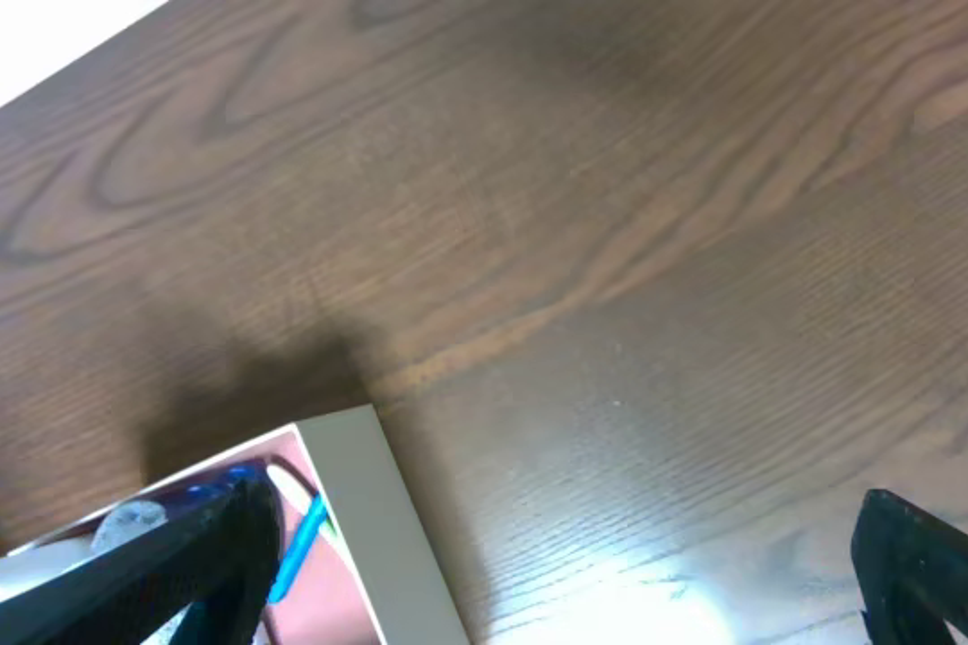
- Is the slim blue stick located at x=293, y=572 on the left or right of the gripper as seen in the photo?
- left
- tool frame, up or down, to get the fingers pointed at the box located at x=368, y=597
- down
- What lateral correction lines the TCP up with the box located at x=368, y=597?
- 10.4cm to the left
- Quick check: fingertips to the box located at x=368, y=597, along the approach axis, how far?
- 14.3cm
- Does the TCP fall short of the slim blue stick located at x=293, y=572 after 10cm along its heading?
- yes
